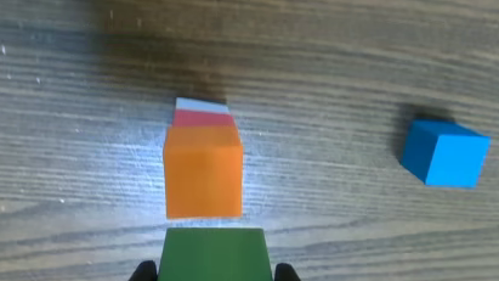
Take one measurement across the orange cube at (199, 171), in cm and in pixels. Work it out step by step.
True size: about 2.5 cm
Opposite edges: (164, 172), (242, 171)
Apparent size = sqrt((242 - 164)^2 + (172 - 171)^2) = 78 px
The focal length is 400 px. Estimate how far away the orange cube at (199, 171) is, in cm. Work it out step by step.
Depth = focal length * true size / apparent size = 400 * 2.5 / 78 = 12.8 cm
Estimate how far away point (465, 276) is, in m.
0.247
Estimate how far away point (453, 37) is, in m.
0.195
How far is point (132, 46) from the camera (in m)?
0.189
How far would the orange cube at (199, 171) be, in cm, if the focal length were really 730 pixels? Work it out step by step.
Depth = focal length * true size / apparent size = 730 * 2.5 / 78 = 23.4 cm
